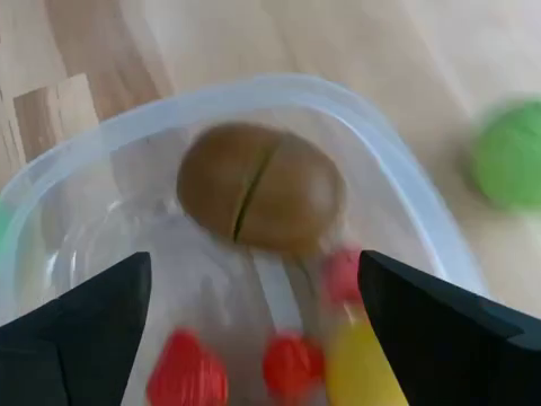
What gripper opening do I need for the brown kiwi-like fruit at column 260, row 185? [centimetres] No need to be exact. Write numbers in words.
six centimetres
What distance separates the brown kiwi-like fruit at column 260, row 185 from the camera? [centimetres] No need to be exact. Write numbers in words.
thirteen centimetres
